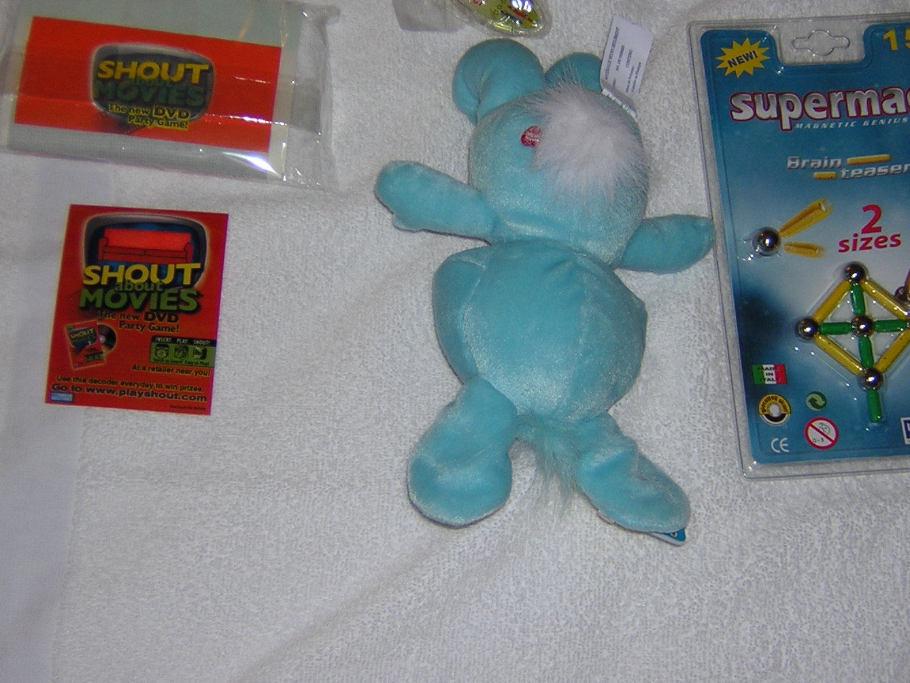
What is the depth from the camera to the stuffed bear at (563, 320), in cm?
91.1
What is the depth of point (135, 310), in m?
0.93
